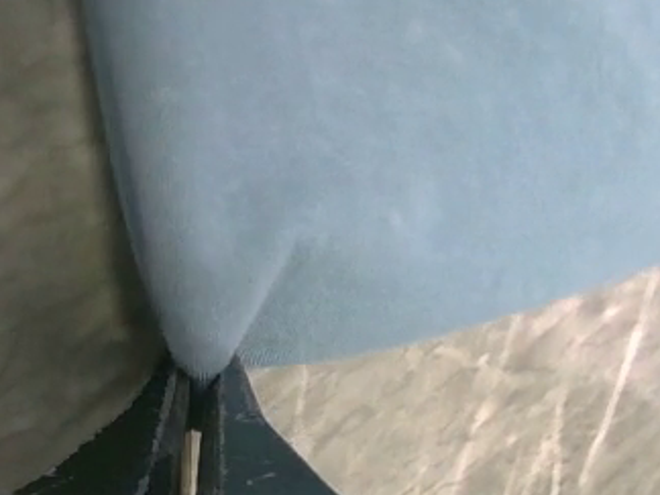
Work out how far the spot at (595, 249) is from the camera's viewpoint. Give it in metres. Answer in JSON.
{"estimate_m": 0.243}
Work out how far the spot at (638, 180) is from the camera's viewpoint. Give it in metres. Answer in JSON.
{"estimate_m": 0.245}
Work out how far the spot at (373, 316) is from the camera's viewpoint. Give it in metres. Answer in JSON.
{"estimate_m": 0.181}
